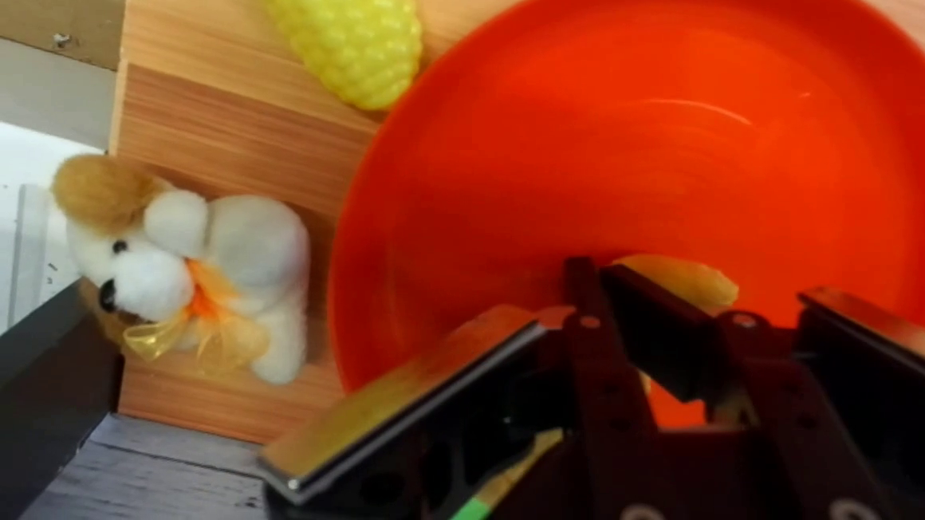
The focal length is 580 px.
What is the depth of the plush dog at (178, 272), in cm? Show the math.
True span ~ 4.2 cm
Edges: (156, 357), (199, 195)
Span in the image = sqrt((199 - 156)**2 + (357 - 195)**2) = 168 px
Depth = focal length * true span / span in the image = 580 * 4.2 / 168 = 14.5 cm
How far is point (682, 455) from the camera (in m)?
0.088
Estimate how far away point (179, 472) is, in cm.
17.4
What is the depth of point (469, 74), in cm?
15.6
